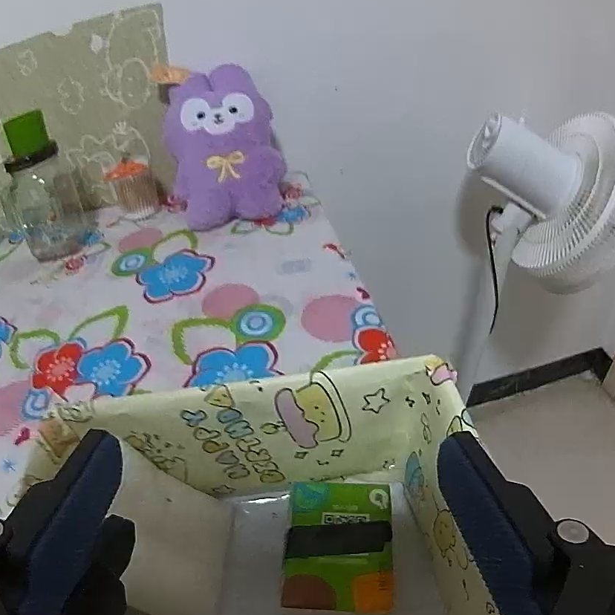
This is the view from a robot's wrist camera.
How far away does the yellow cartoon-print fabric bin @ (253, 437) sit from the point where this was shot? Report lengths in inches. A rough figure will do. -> Close to 8 in.
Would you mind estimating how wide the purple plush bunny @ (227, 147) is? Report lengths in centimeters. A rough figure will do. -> My estimate is 13 cm.
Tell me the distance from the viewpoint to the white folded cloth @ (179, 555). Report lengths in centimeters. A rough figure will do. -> That's 19 cm.
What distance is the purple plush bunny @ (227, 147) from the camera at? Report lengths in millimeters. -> Roughly 506 mm from the viewpoint.
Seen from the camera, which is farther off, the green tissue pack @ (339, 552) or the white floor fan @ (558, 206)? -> The white floor fan is more distant.
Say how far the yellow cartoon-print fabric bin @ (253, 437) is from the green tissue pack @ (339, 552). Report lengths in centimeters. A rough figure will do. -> About 7 cm.
